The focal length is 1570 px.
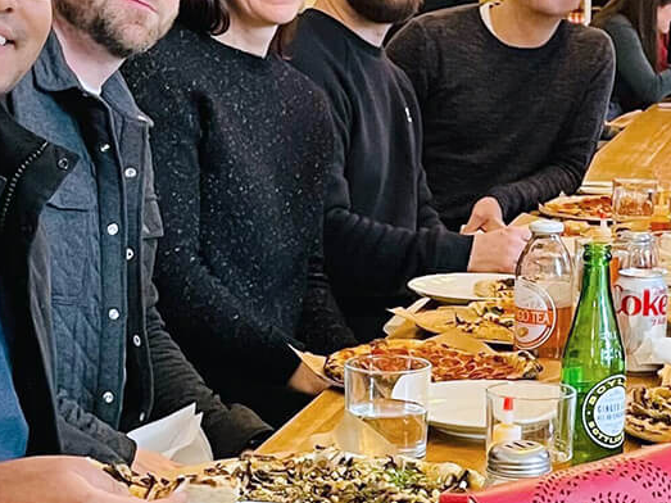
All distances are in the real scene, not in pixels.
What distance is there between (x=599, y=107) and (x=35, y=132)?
117 inches

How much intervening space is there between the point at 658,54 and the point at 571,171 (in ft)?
11.3

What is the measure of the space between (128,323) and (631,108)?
17.5 feet

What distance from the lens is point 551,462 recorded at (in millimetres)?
1781

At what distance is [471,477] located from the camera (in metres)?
1.81

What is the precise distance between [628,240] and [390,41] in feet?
8.58

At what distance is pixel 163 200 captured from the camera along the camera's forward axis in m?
3.09

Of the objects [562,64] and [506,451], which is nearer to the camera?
[506,451]

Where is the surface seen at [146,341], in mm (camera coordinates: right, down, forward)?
(-305, 148, 2681)

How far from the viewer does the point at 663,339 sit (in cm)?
233

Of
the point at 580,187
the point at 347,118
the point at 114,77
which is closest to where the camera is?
the point at 114,77

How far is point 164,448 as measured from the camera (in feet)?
8.32

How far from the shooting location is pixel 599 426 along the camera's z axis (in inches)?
71.2

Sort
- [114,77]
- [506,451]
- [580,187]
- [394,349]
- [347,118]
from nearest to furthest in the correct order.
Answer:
[506,451] → [394,349] → [114,77] → [347,118] → [580,187]

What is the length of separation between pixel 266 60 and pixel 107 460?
127 centimetres

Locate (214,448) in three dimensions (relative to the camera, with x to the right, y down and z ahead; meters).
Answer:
(-0.20, 0.34, 2.77)

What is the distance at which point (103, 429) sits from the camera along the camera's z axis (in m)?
2.37

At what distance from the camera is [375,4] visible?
3.91 metres

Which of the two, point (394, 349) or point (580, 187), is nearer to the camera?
point (394, 349)

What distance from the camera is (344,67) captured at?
384 cm

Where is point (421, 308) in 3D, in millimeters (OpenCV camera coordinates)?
(156, 103, 2857)

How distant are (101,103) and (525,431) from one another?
1005 mm

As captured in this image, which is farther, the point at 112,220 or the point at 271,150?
the point at 271,150
